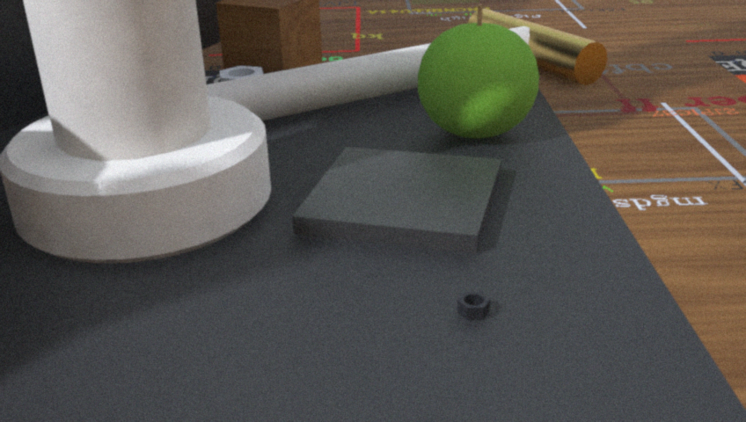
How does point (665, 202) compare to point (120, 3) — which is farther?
point (665, 202)

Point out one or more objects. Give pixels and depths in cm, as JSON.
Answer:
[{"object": "block", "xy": [270, 33], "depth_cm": 48.9}]

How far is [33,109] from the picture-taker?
454mm

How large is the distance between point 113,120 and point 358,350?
0.430 ft

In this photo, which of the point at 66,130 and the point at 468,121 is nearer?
the point at 66,130

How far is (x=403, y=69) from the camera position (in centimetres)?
46.2

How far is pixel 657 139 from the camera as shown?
402mm

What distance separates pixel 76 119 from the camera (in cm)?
30.0

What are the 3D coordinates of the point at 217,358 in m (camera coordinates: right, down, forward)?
(-0.049, 0.047, 0.249)

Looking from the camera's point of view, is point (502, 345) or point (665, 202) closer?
point (502, 345)

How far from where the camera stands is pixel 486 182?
34.1 centimetres

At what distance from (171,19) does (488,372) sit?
173 millimetres

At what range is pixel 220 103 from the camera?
1.190 feet

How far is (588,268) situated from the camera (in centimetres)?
29.1

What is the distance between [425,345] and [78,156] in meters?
0.158

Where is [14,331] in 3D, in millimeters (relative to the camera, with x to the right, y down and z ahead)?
(-121, 41, 265)

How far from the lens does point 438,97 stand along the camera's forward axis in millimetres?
385

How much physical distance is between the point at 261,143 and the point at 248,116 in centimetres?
2.3
